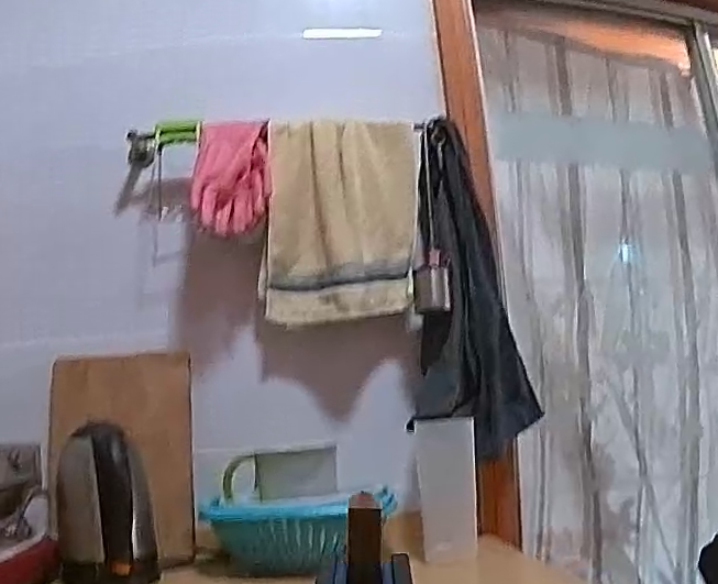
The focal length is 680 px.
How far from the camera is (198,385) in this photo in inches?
44.72

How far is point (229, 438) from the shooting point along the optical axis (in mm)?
1123

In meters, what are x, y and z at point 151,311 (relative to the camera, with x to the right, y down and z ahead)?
(-0.363, 0.027, 1.153)

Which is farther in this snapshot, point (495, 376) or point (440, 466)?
point (495, 376)

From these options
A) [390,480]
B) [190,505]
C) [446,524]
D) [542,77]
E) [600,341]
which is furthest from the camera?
[542,77]

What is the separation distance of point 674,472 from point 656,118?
0.903 m

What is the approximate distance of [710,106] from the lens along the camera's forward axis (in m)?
1.538

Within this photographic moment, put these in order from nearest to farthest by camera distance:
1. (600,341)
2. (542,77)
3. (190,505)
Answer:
(190,505)
(600,341)
(542,77)

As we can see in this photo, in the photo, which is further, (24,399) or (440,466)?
(24,399)

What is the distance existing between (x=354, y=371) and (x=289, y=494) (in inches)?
11.30

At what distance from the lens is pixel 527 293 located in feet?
4.871

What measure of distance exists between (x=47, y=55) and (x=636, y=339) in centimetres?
143.1

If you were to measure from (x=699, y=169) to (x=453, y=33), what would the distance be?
770 mm

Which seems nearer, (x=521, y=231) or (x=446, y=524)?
(x=446, y=524)

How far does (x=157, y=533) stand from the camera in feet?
3.251

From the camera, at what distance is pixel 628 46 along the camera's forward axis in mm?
1646

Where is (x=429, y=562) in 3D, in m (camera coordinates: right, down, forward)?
(0.101, 0.381, 0.904)

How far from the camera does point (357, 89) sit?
4.187 feet

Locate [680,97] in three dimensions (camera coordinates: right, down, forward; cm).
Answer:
(85.4, -55.7, 164.4)

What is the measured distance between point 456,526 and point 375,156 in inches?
24.61

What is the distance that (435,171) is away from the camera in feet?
3.851

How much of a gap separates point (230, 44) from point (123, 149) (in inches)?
11.56

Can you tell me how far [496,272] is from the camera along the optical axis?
113.9 cm
